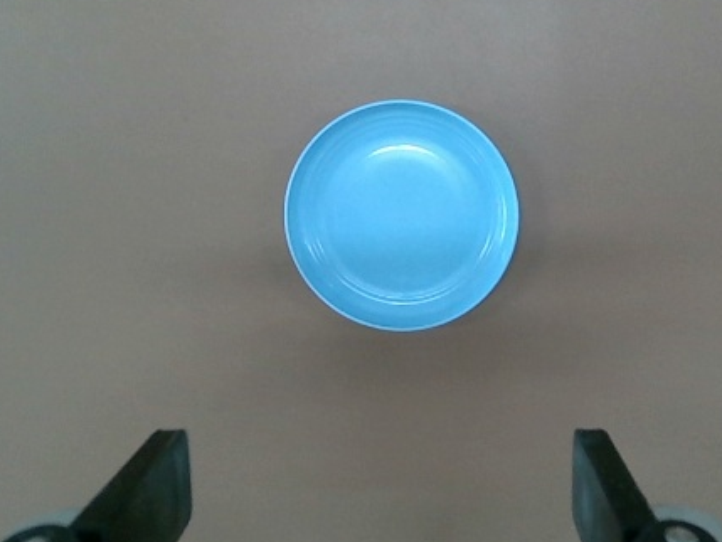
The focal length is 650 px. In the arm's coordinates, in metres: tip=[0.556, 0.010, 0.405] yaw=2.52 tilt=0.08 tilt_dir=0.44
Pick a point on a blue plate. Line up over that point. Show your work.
Blue plate: at (403, 211)
Spot straight below the gripper: (430, 196)
Offset right in the image ≈ -0.024 m
Offset up in the image ≈ -0.012 m
Image right, in the arm's axes = (cos(yaw), sin(yaw)) = (cos(2.52), sin(2.52)) = (-0.813, 0.582)
Image up, in the arm's axes = (-sin(yaw), cos(yaw)) = (-0.582, -0.813)
Move = offset right · image right + offset up · image up = -0.024 · (-0.813, 0.582) + (-0.012) · (-0.582, -0.813) = (0.026, -0.004) m
New position = tip + move = (0.556, 0.010) + (0.026, -0.004) = (0.582, 0.006) m
Distance to move = √(0.026² + (-0.004)²) = 0.026 m
Lined up before the move (within 0.02 m)? 0.026 ≥ 0.02, so no
